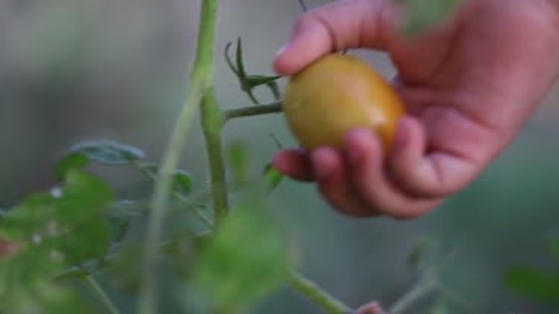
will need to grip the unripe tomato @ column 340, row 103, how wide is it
36 mm.
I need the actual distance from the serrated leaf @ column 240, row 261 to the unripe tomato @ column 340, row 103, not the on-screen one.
158 mm.
